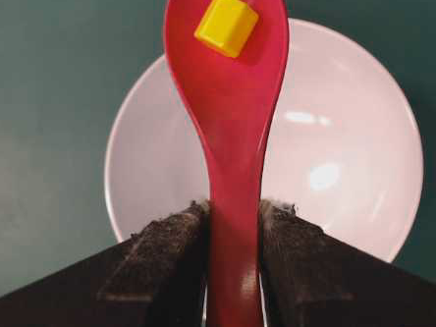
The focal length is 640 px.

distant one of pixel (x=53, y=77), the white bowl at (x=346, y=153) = pixel (x=53, y=77)
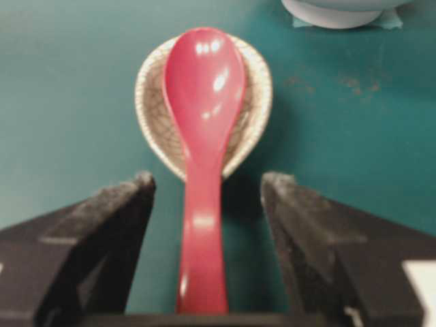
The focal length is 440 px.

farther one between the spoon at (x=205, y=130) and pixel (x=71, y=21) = pixel (x=71, y=21)
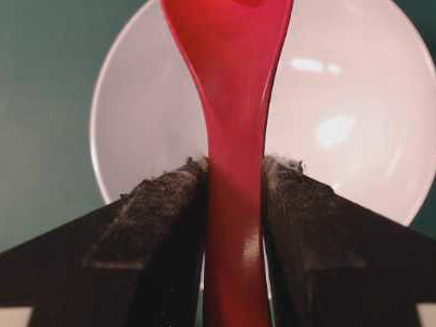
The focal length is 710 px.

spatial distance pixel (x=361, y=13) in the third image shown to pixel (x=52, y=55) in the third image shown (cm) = 17.7
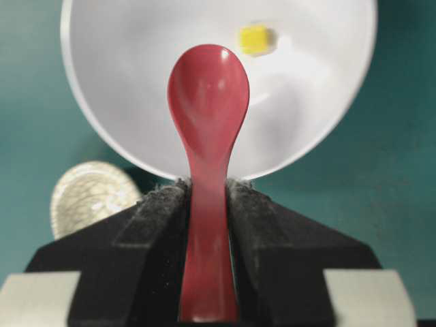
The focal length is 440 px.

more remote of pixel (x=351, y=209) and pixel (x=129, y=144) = pixel (x=351, y=209)
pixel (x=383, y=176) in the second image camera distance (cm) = 20.6
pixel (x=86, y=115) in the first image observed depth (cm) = 40.1
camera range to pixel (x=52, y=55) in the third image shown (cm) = 40.1
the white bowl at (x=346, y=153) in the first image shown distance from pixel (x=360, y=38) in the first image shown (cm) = 7.4
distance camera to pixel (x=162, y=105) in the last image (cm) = 26.4
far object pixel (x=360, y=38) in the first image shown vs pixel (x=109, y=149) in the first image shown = pixel (x=360, y=38) in the first image shown
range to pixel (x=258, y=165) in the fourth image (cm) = 23.1
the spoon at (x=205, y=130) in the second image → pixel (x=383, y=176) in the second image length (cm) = 8.6
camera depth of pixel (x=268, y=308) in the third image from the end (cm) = 17.2
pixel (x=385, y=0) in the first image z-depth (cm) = 38.0
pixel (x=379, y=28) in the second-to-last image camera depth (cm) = 32.0
